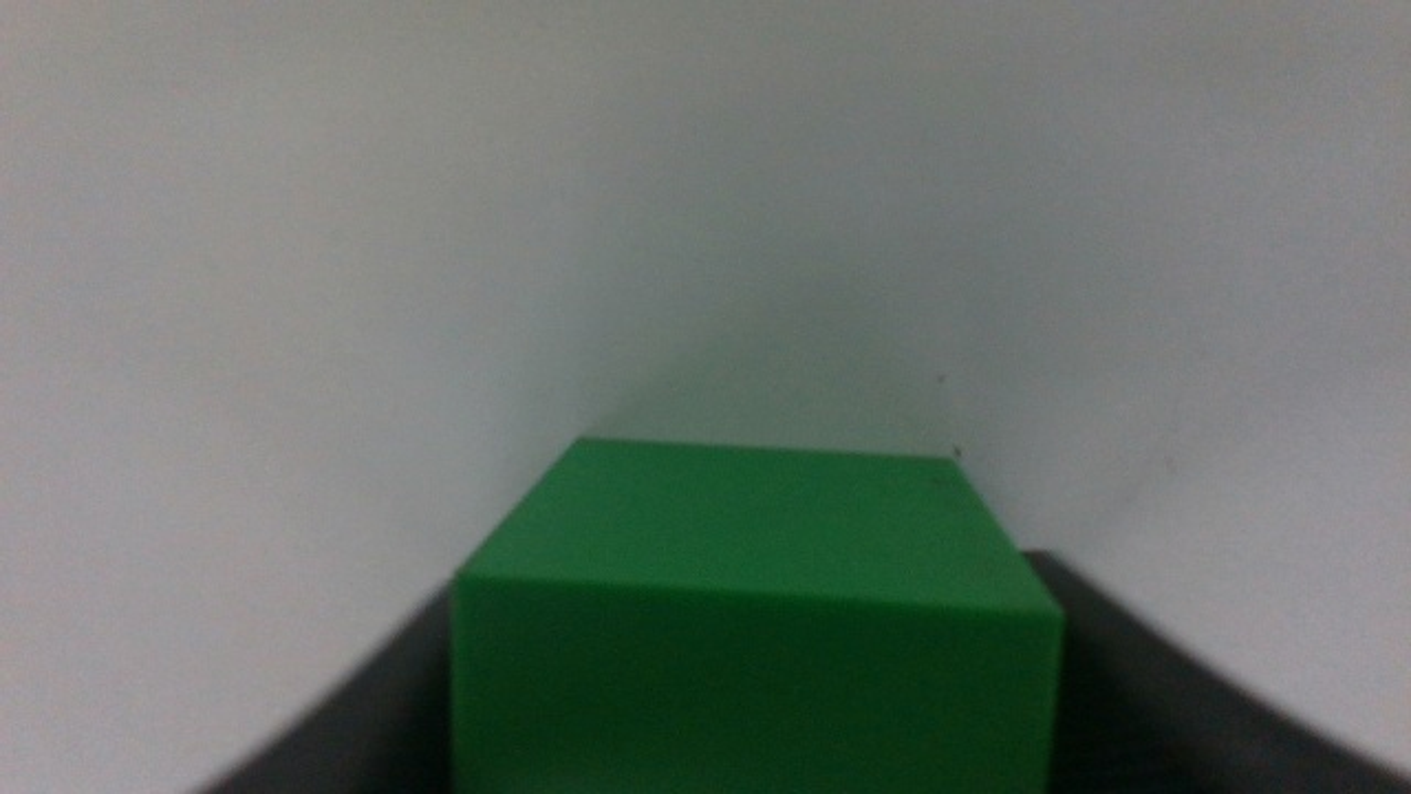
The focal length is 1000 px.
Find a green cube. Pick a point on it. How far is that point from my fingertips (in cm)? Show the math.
Where the fingertips would meet: pixel (747, 641), depth ~ 11.9 cm
Green cube: pixel (757, 596), depth ~ 9.0 cm
Forward = object depth - fingertip depth = 9.0 - 11.9 = -2.9 cm
Right of the fingertips ~ 0.0 cm
Down from the fingertips ~ -1.1 cm
Distance = sqrt(forward**2 + right**2 + down**2) = sqrt((-2.9)**2 + 0.0**2 + (-1.1)**2) = 3.1 cm
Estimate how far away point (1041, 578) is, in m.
0.110
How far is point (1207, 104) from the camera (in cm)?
12.9
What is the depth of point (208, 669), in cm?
15.2
